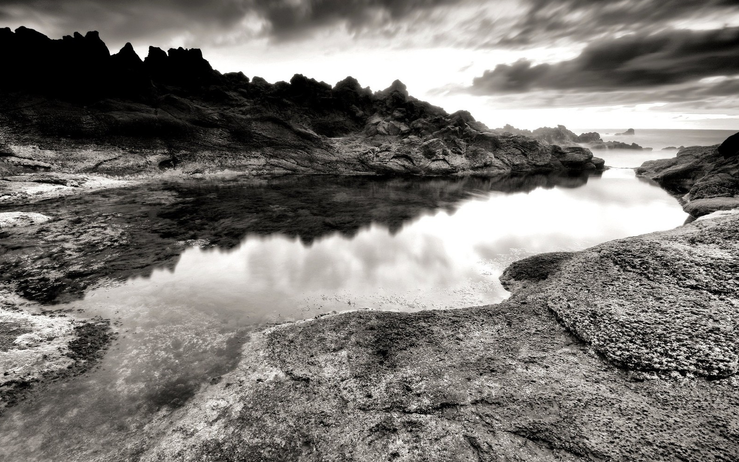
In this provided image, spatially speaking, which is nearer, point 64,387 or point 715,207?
point 64,387

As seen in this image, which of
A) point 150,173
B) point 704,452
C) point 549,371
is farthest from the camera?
point 150,173

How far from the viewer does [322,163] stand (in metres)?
42.2

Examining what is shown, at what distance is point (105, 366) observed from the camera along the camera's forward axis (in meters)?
5.92

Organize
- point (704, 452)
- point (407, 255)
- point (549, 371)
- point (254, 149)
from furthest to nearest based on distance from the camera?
point (254, 149)
point (407, 255)
point (549, 371)
point (704, 452)

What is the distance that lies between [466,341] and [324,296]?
16.9 feet

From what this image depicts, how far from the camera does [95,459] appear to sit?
4.07m

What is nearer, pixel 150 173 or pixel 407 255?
pixel 407 255

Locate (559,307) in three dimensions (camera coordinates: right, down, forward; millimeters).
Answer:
(4617, 1841, 6895)

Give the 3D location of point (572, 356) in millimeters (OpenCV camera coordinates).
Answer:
(3871, 2398, 5422)

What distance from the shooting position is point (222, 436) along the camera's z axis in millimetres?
4299

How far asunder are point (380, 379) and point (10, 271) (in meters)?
13.0

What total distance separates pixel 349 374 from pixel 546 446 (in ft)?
10.4

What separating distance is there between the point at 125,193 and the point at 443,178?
37.6 m

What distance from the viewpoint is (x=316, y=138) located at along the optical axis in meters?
44.3

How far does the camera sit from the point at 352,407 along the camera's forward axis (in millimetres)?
4709

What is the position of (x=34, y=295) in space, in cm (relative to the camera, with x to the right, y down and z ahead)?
(-994, 189, 843)

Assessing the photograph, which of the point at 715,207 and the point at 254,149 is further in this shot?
the point at 254,149

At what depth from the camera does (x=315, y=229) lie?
17.4 metres

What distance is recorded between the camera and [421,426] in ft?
14.0

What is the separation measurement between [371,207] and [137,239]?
15440mm

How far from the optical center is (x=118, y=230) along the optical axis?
14138 millimetres

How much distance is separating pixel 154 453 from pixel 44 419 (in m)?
2.27
